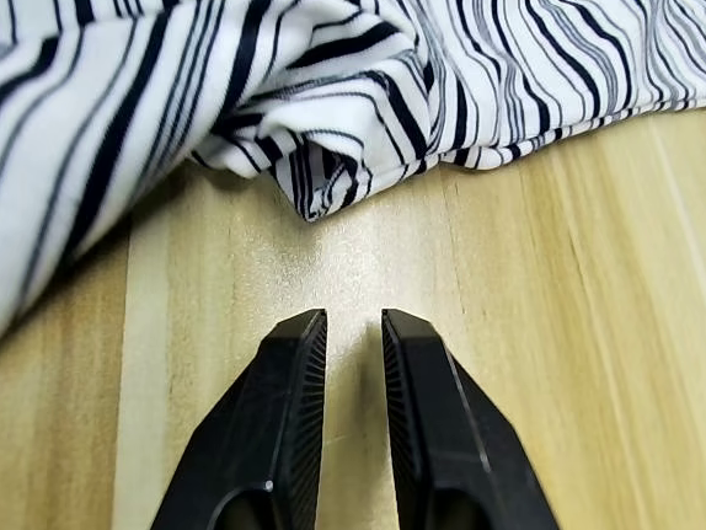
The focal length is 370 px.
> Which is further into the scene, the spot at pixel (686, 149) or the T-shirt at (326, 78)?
spot at pixel (686, 149)
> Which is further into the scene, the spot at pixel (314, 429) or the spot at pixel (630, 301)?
spot at pixel (630, 301)
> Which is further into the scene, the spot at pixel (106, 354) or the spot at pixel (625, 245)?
spot at pixel (625, 245)
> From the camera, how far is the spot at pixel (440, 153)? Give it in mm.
136
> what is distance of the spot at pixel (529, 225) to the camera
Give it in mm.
146
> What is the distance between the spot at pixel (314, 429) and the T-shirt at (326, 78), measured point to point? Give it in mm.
86
